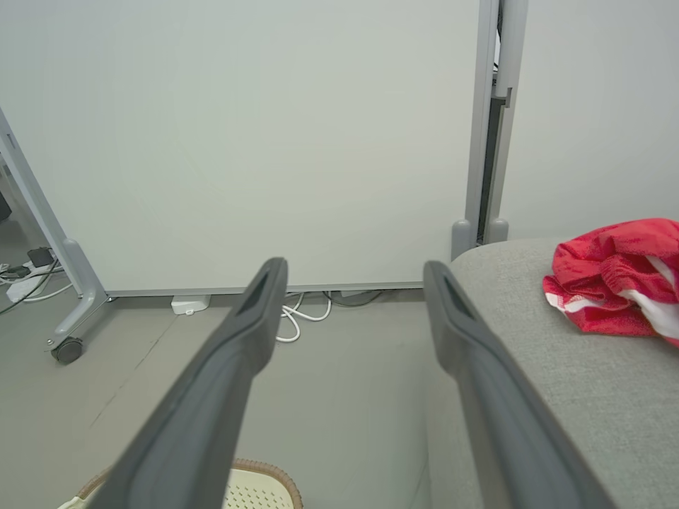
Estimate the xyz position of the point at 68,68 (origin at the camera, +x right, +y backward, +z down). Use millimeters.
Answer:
(-514, -657, -354)

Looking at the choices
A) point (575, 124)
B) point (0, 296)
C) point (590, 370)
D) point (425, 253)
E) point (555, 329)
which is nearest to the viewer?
point (590, 370)

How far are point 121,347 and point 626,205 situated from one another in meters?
1.188

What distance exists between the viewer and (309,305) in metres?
0.927

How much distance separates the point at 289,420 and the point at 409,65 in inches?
26.52

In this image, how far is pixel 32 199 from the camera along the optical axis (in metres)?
0.815

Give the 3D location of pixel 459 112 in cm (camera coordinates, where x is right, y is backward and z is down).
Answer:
(21.8, -61.8, -25.9)

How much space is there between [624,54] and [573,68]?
0.081 m

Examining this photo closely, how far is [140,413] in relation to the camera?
693 millimetres

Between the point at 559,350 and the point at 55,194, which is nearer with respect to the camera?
the point at 559,350

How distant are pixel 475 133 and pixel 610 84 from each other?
0.232 metres

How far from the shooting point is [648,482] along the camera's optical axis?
7.16 inches

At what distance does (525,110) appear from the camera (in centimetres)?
59.7

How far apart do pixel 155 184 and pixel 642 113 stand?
96.2cm

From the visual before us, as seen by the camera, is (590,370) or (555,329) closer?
(590,370)

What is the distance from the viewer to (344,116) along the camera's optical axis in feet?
2.123

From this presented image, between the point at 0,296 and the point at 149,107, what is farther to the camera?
the point at 0,296

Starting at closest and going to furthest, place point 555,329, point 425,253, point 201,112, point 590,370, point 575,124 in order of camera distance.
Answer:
point 590,370
point 555,329
point 575,124
point 201,112
point 425,253

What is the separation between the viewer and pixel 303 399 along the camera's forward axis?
0.687 m

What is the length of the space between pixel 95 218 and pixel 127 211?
95 millimetres

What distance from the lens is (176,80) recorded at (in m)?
0.648

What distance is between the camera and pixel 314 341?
2.673 ft

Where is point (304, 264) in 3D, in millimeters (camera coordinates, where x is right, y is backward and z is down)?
(-84, -840, 24)
